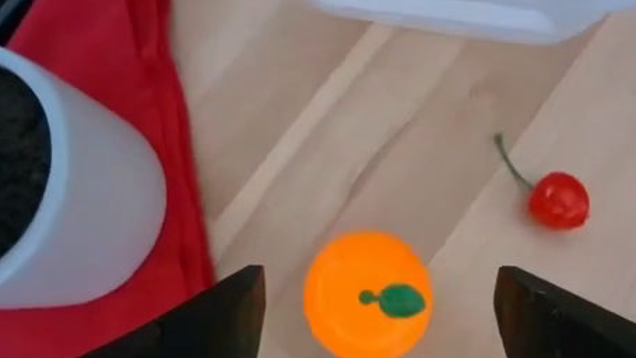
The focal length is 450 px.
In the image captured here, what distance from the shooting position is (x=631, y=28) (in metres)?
0.221

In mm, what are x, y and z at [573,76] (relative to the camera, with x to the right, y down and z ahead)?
(125, -50, 219)

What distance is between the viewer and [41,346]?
208mm

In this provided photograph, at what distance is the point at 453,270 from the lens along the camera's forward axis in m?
0.203

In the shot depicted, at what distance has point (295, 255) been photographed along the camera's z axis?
212 mm

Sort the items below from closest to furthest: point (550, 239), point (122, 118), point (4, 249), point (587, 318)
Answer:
point (587, 318), point (4, 249), point (550, 239), point (122, 118)

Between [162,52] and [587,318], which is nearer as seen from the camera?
[587,318]

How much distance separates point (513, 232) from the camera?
20.4cm

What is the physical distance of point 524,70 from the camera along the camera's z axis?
8.72 inches

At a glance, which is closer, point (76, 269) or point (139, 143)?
point (76, 269)

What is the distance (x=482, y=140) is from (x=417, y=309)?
0.097m

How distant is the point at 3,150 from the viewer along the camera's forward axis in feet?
0.539

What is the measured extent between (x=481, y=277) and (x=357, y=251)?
0.069m

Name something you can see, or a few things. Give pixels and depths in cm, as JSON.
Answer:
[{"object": "cherry", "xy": [558, 199], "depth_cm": 18.6}, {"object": "white pot", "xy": [20, 183], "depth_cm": 16.2}, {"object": "orange", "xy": [366, 297], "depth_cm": 16.1}]

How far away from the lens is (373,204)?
214 mm

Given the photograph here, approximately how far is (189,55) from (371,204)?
122 mm

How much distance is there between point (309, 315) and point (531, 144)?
13.3 cm

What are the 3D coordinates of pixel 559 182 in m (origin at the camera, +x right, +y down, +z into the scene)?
(0.103, 0.001, 0.188)
